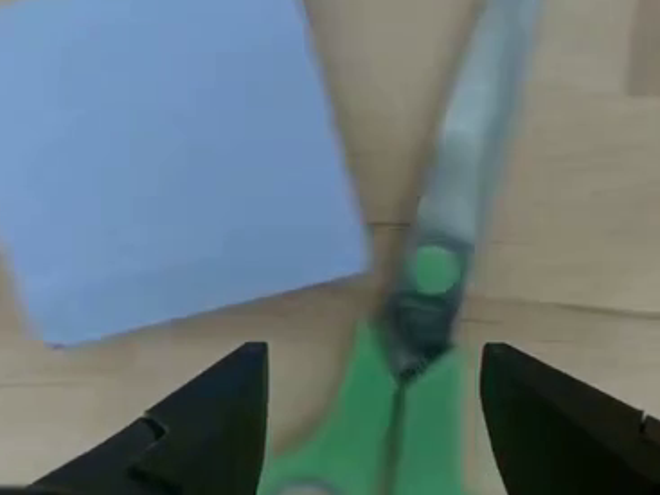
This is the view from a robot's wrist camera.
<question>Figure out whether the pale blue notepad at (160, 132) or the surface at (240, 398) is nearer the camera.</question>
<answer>The surface at (240, 398), it seems.</answer>
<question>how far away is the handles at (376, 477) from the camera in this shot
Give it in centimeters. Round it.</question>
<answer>13 centimeters from the camera.</answer>
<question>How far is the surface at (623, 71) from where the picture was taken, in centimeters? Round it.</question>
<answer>Depth: 12 centimeters.</answer>
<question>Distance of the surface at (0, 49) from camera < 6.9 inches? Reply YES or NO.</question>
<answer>YES</answer>
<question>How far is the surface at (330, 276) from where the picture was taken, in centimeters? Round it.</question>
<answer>About 12 centimeters from the camera.</answer>
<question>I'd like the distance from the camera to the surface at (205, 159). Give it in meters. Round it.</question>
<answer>Roughly 0.13 meters from the viewpoint.</answer>
